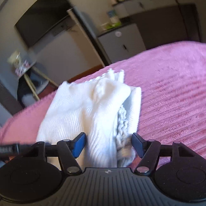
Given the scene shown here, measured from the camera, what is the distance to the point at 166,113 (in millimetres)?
156

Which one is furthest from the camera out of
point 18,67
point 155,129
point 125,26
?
point 18,67

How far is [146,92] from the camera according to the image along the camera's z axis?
0.208 metres

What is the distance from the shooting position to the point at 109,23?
1.184m

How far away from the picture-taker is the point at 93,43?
4.130 feet

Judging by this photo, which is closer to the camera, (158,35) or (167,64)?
(167,64)

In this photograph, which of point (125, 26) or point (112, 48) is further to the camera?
point (112, 48)

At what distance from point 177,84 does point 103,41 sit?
1069mm

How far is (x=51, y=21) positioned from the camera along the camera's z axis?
123.5 centimetres

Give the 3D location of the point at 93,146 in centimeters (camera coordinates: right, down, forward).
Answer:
(-1.1, 4.9, 12.8)

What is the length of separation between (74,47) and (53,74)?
63.1 centimetres

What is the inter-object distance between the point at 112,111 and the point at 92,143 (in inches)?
1.95

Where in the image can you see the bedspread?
[186, 103]

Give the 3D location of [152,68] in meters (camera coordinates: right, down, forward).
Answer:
(0.116, -0.082, 0.255)

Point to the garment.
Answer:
(91, 111)

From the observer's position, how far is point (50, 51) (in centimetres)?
162.3

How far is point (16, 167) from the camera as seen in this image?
4.7cm

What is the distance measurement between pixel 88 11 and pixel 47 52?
92.2 centimetres

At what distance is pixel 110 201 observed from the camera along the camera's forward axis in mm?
35
